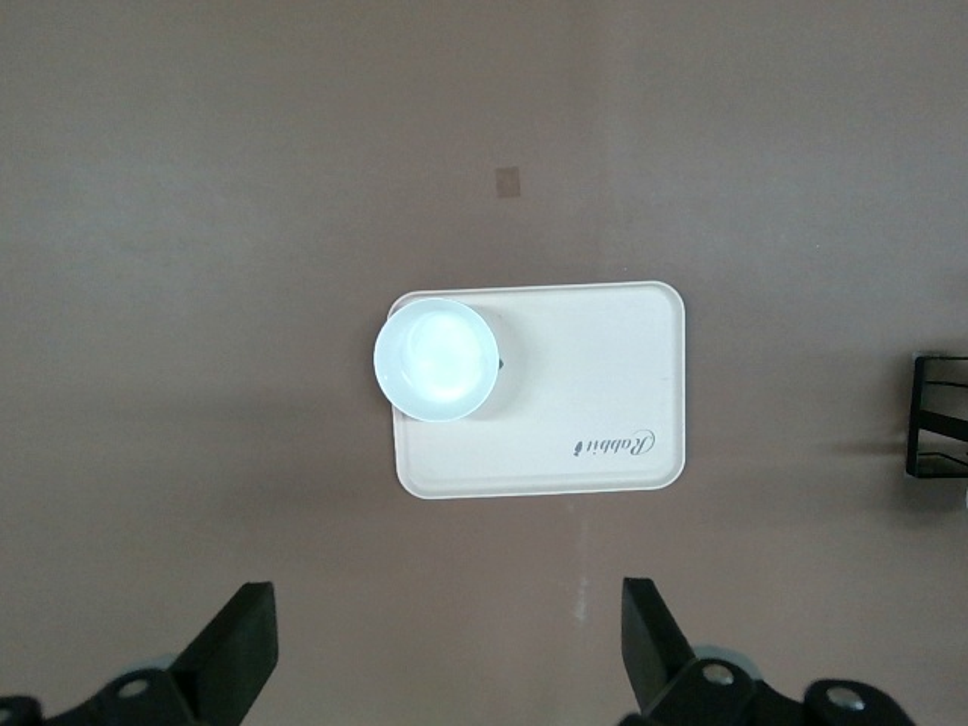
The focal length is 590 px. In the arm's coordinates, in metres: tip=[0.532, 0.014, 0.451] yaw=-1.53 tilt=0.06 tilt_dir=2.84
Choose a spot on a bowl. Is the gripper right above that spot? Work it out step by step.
Bowl: at (434, 354)
Going straight down, the gripper lands at: (486, 374)
Offset right in the image: about -0.052 m
Offset up in the image: about 0.018 m
Image right, in the arm's axes = (cos(yaw), sin(yaw)) = (cos(-1.53), sin(-1.53)) = (0.041, -0.999)
Image up, in the arm's axes = (-sin(yaw), cos(yaw)) = (0.999, 0.041)
Move = offset right * image right + offset up * image up = -0.052 * (0.041, -0.999) + 0.018 * (0.999, 0.041) = (0.016, 0.053) m
New position = tip + move = (0.532, 0.014) + (0.016, 0.053) = (0.548, 0.067) m
Length of the move = sqrt(0.016^2 + 0.053^2) = 0.055 m
Lined up (within 0.02 m)? 0.055 >= 0.02, so no
